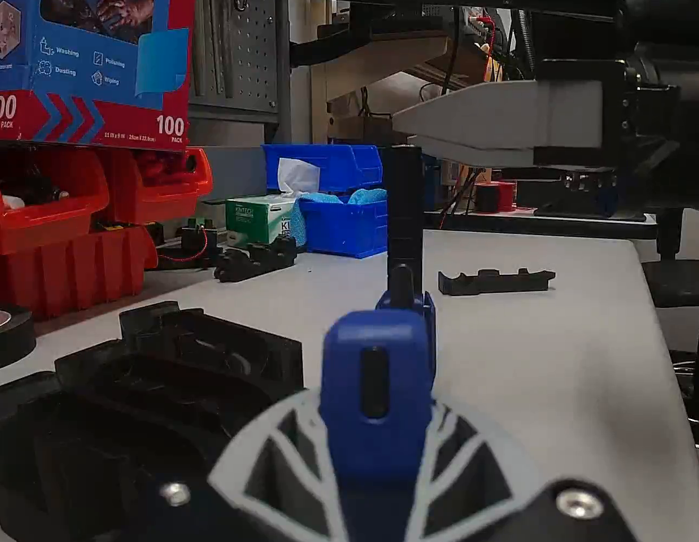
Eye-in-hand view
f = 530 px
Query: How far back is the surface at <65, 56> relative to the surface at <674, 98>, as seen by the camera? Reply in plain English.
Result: Seen from the camera, the surface at <65, 56> lies further off than the surface at <674, 98> by about 20.7 centimetres.
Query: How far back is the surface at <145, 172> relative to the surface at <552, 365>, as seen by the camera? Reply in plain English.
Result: Seen from the camera, the surface at <145, 172> lies further off than the surface at <552, 365> by about 13.6 centimetres.
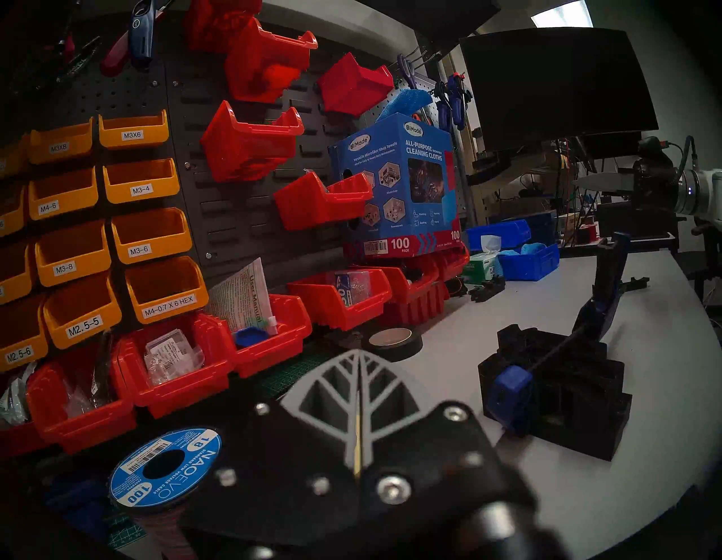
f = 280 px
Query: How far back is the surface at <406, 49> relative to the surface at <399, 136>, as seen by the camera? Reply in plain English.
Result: Seen from the camera, the surface at <406, 49> lies further off than the surface at <399, 136> by about 57.8 centimetres.
